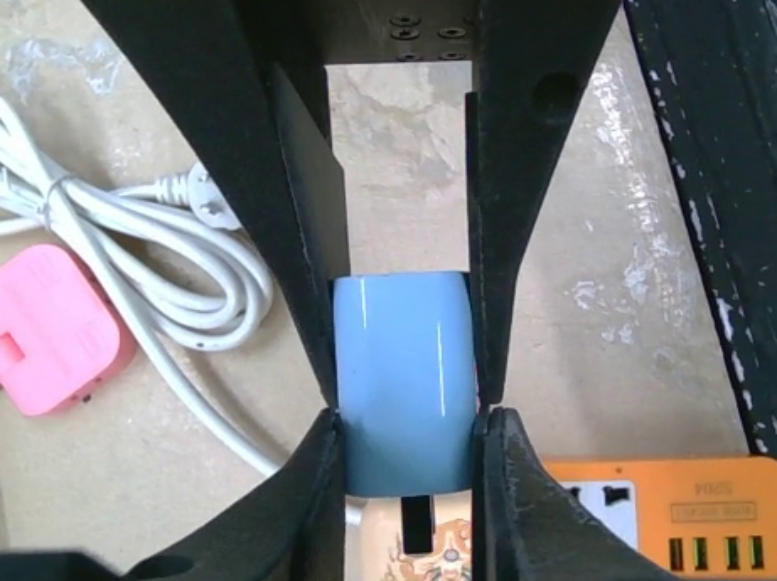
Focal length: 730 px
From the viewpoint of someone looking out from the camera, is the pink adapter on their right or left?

Left

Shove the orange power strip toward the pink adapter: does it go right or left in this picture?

Left

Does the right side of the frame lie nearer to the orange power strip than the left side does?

Yes

